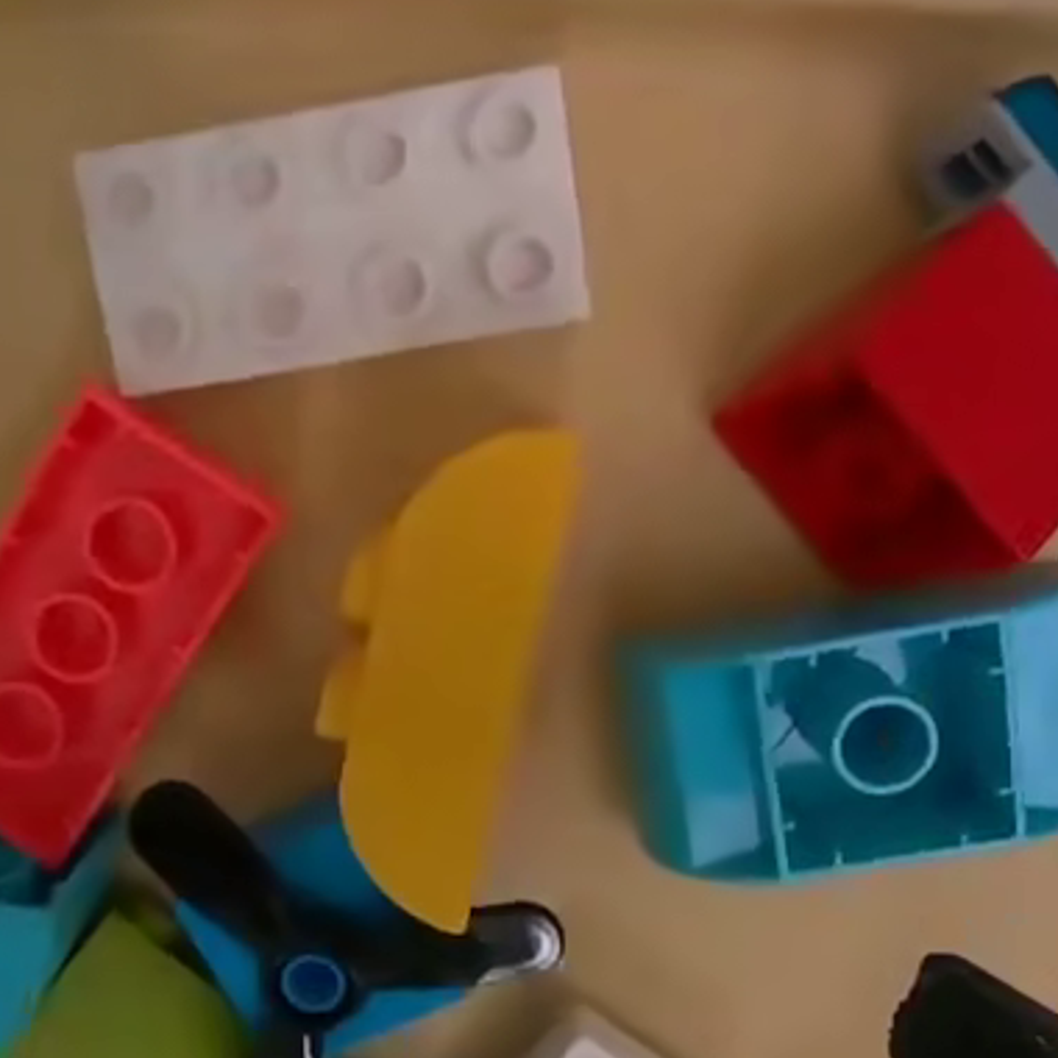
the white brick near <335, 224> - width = 3.3 cm
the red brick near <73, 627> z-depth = 16.0 cm
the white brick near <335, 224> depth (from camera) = 14.6 cm
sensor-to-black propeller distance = 15.2 cm
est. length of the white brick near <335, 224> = 6.6 cm
